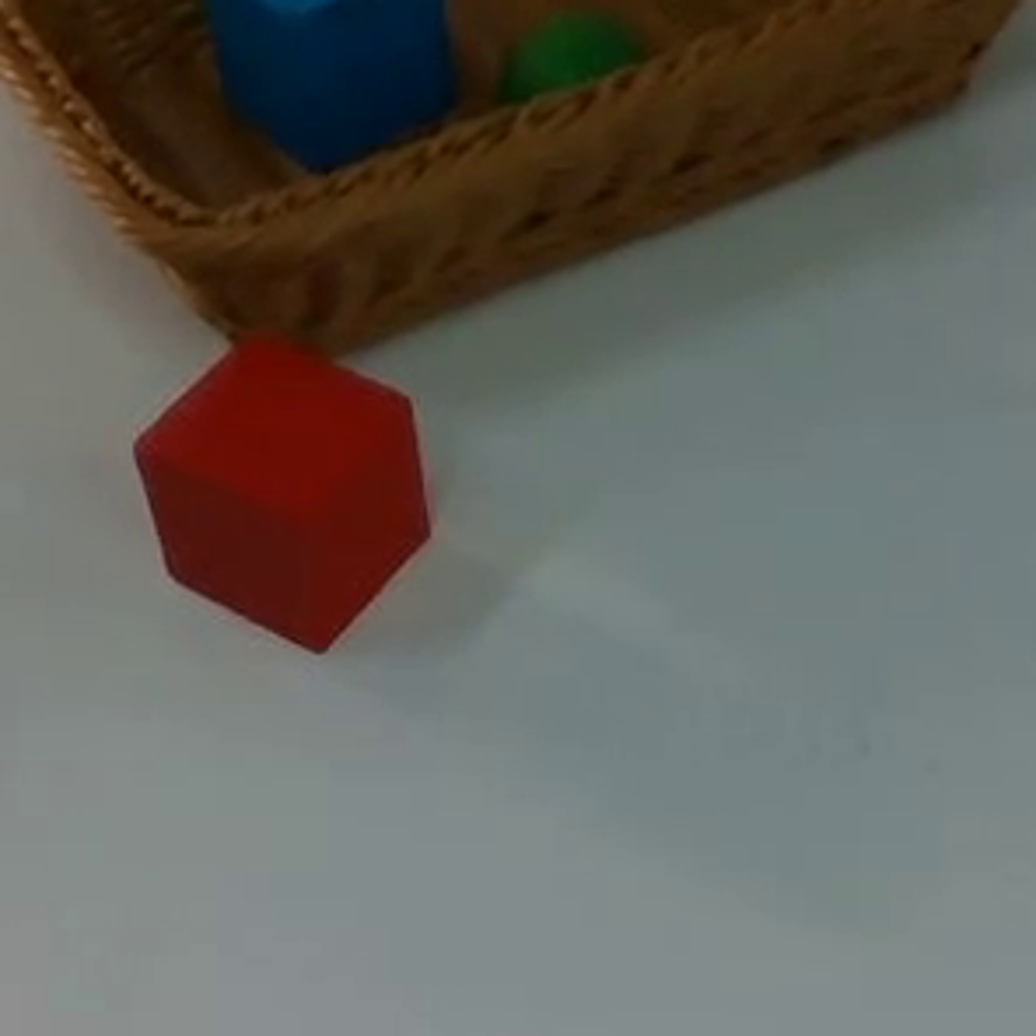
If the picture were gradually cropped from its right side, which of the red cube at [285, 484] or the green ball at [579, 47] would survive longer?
The red cube
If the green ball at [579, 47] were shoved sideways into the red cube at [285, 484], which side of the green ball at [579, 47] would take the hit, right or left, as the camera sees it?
Left
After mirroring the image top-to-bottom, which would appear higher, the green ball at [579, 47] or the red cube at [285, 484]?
The red cube
